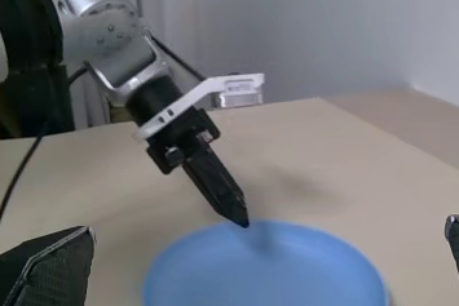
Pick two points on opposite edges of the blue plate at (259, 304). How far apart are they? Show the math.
Real span ≈ 17.9 cm
Edges: (145, 304), (388, 304)
Apparent span = 388 − 145 = 243 px
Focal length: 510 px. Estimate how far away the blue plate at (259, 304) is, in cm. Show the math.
Distance from the camera = focal length × real span ÷ apparent span = 510 × 17.9 ÷ 243 = 37.6 cm
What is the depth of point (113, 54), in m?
0.416
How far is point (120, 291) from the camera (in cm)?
41.4
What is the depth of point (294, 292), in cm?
40.7
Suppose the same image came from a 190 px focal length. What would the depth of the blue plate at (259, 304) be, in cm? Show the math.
Distance from the camera = focal length × real span ÷ apparent span = 190 × 17.9 ÷ 243 = 14.0 cm
